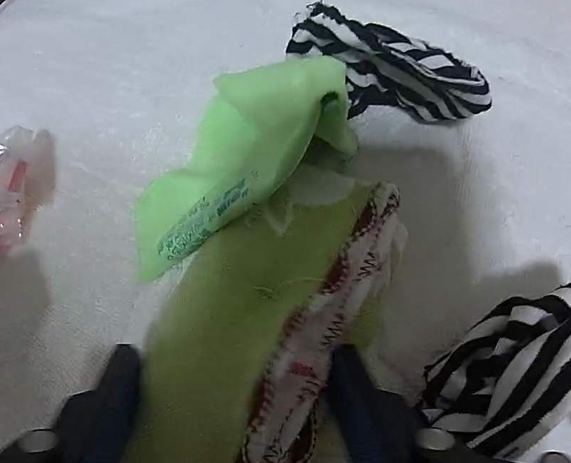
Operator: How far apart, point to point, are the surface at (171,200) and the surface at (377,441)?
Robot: Approximately 4.6 inches
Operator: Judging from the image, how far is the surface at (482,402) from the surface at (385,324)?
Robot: Approximately 1.8 inches
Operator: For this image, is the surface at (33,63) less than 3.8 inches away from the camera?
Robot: No
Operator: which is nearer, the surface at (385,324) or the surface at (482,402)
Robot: The surface at (482,402)
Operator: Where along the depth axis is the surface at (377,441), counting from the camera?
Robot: Approximately 3.1 inches
